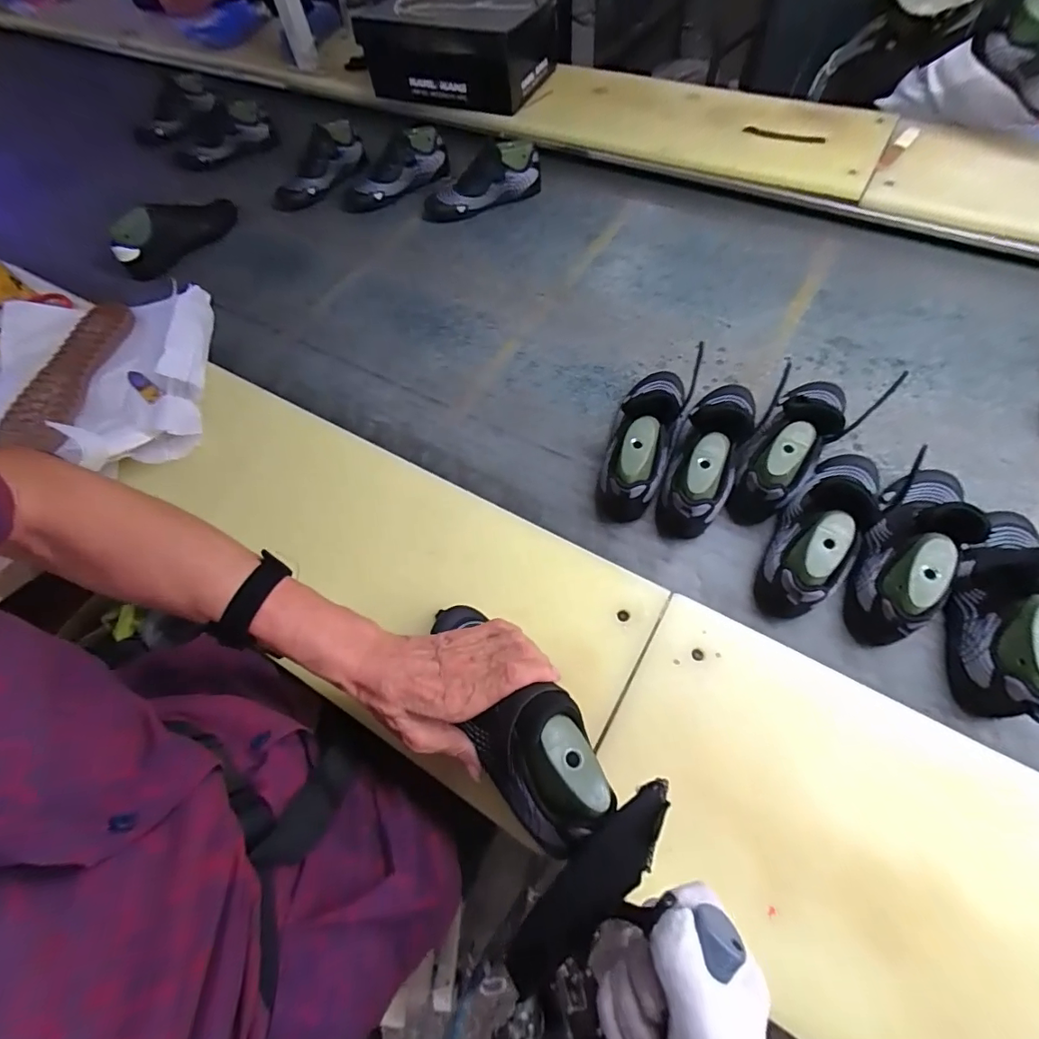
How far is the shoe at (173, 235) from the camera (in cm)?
95.8
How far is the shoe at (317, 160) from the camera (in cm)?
100.4
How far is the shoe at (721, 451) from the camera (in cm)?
60.8
